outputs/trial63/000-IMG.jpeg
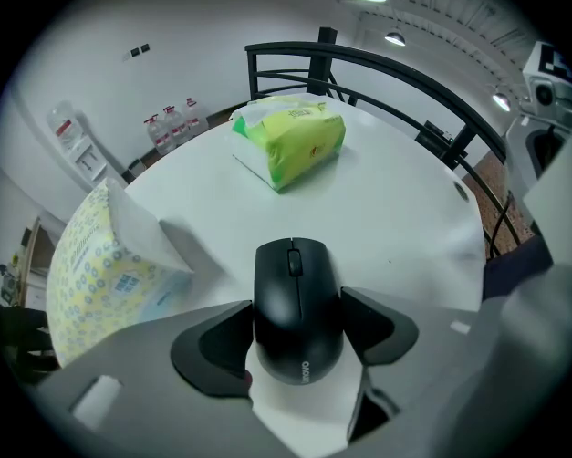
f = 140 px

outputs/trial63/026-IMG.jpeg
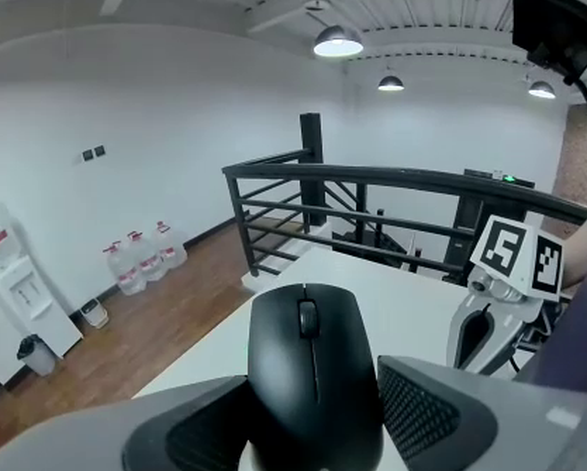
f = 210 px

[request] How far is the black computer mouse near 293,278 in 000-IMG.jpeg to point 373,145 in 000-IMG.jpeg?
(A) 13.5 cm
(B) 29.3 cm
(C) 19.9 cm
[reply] B
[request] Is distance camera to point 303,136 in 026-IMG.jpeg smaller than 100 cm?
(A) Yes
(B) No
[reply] B
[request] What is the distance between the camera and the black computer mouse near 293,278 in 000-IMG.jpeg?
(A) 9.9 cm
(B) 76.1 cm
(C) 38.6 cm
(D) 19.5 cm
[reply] A
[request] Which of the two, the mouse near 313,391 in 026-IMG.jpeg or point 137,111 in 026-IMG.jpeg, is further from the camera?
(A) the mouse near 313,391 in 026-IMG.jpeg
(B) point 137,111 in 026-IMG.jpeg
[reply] B
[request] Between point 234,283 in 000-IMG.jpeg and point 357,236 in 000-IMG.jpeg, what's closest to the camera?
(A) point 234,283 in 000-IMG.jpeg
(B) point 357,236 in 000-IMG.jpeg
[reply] A
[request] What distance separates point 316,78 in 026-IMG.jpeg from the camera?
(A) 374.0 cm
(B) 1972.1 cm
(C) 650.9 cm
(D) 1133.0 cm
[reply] A
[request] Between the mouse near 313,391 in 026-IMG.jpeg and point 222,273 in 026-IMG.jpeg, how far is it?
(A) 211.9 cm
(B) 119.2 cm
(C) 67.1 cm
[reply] A
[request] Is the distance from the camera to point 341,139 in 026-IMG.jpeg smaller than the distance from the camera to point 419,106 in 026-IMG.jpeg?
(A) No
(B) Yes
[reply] A
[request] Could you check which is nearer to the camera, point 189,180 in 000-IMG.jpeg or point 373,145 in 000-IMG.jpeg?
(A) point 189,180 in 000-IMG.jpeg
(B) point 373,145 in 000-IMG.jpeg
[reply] A
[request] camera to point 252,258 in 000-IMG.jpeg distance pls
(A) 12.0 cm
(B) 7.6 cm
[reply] A
